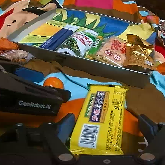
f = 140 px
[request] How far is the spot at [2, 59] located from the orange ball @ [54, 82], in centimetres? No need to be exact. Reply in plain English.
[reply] Taking depth into account, the spot at [2, 59] and the orange ball @ [54, 82] are 9 centimetres apart.
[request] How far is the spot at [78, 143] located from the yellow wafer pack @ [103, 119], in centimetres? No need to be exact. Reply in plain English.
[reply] Taking depth into account, the spot at [78, 143] and the yellow wafer pack @ [103, 119] are 4 centimetres apart.
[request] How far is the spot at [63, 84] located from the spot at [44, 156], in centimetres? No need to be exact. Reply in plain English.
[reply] Taking depth into account, the spot at [63, 84] and the spot at [44, 156] are 17 centimetres apart.
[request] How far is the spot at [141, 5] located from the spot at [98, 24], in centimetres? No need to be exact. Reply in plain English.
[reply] Taking depth into account, the spot at [141, 5] and the spot at [98, 24] are 46 centimetres apart.
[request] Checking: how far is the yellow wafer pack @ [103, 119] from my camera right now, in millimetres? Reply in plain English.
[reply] In this image, the depth of the yellow wafer pack @ [103, 119] is roughly 146 millimetres.
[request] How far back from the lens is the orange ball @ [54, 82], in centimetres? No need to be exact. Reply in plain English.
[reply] In this image, the depth of the orange ball @ [54, 82] is roughly 21 centimetres.
